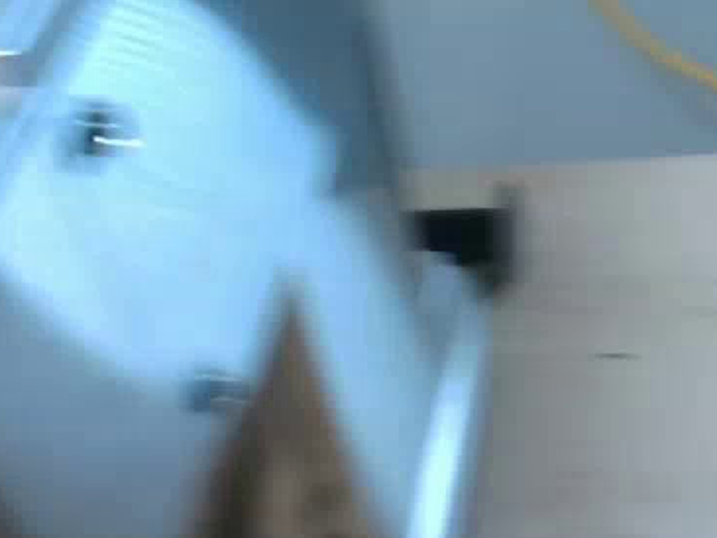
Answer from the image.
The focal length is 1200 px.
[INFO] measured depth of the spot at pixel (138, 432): 24 centimetres
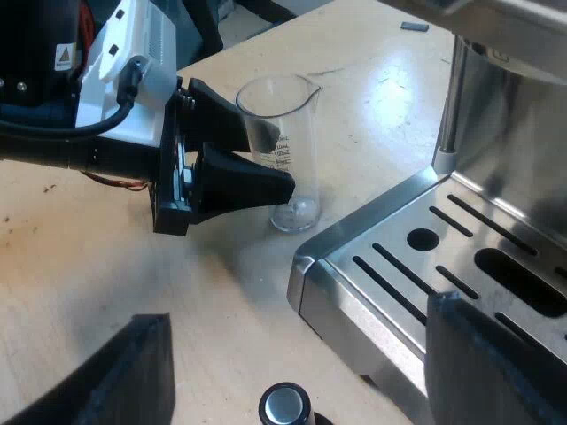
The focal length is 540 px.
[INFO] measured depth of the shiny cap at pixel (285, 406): 26 centimetres
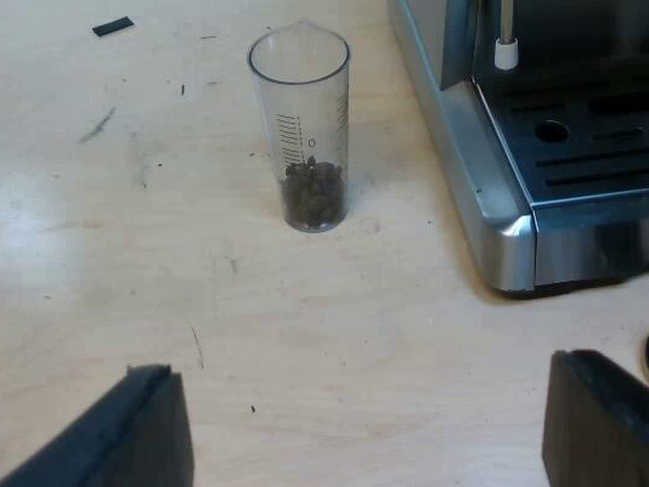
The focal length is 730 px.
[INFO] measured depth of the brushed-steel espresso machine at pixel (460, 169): 42 centimetres
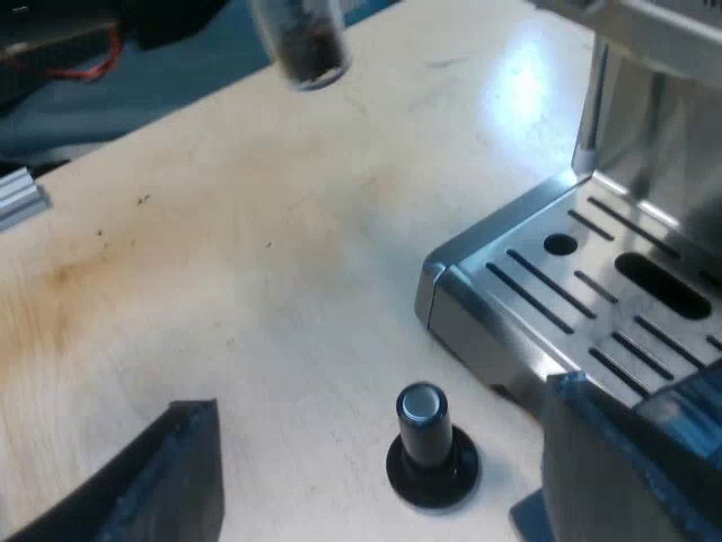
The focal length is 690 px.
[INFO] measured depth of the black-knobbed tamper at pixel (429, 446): 34 centimetres
